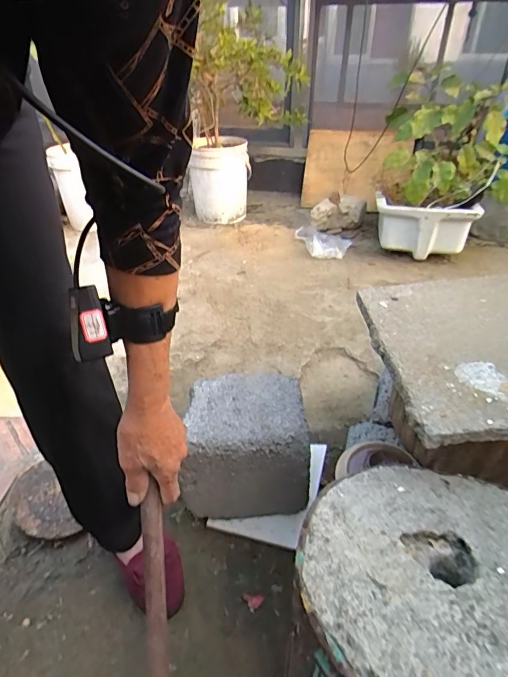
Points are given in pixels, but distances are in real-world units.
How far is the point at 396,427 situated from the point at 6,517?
2.376ft

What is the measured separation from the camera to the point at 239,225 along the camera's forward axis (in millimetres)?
1961

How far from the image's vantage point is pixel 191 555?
726mm

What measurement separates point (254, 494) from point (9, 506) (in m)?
0.464

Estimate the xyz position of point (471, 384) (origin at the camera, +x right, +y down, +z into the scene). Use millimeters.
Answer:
(257, 54, 493)

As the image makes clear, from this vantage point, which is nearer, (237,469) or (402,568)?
(402,568)

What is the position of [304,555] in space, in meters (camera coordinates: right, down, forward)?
(0.048, 0.207, 0.396)

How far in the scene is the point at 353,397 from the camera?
1.053m

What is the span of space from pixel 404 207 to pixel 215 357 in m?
0.896

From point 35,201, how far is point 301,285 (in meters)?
1.123

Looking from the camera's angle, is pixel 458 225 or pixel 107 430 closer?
pixel 107 430

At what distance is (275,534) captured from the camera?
0.743m

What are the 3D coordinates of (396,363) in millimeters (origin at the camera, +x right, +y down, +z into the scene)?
(179, 31, 527)

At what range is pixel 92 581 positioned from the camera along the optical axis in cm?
69.2

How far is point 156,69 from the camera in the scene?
26.5cm

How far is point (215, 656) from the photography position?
61.3cm

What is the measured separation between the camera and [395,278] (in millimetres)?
1567

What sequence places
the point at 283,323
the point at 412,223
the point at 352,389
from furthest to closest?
1. the point at 412,223
2. the point at 283,323
3. the point at 352,389

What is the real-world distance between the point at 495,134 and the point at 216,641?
4.989ft

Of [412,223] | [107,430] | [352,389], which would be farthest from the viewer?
[412,223]

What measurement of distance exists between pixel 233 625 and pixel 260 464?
24.2 cm

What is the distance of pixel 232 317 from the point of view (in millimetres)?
1348

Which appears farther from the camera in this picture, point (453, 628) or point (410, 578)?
point (410, 578)
